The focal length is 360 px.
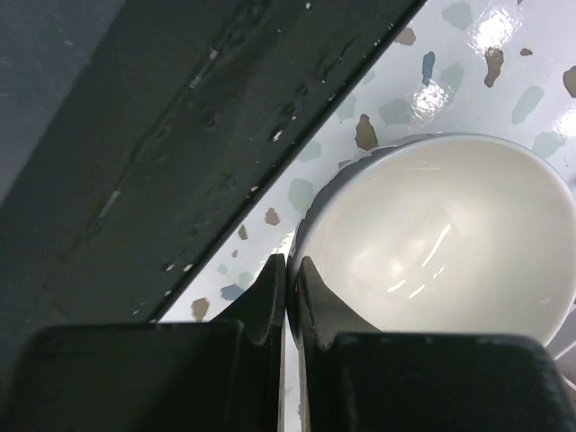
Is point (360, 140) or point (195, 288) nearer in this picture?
point (360, 140)

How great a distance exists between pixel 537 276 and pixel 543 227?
2.2 cm

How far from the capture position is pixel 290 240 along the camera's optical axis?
21.7 cm

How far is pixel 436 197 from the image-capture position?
0.509 feet

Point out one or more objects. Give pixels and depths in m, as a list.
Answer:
- white bowl [441,244]: 0.165 m
- black base rail [136,135]: 0.194 m

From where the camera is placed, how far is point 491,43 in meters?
0.181

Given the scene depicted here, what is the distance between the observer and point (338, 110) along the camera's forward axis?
19.3 centimetres

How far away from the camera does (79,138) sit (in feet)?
0.640

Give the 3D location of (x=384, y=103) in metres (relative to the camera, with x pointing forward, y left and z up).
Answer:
(0.191, -0.048, 0.064)

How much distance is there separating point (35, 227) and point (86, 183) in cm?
4.6

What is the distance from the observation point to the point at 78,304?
9.04 inches

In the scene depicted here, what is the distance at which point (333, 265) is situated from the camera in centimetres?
15.8

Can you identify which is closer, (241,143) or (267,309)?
(267,309)

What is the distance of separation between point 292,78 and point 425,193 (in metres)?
0.091

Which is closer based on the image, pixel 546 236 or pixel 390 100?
pixel 546 236

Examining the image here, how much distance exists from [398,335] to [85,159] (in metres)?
0.214

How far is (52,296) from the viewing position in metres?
0.228

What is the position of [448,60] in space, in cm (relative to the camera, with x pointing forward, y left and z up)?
(18.4, -8.0, 8.4)
